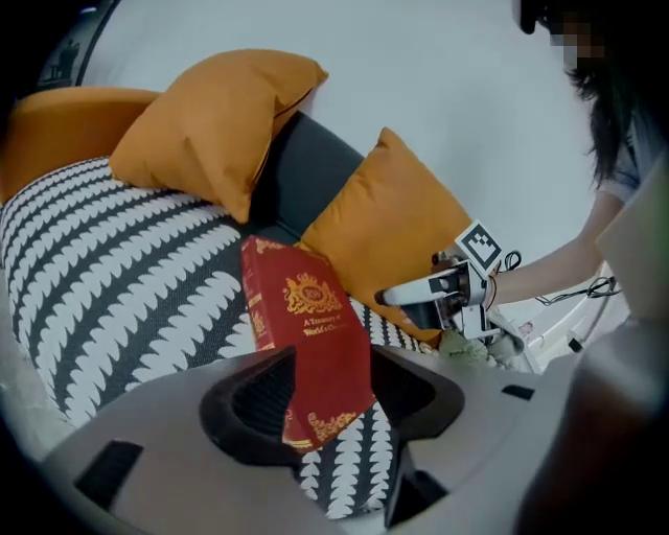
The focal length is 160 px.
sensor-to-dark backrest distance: 373 mm
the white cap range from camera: not in frame
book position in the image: 308,335
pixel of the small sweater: can't see any small sweater
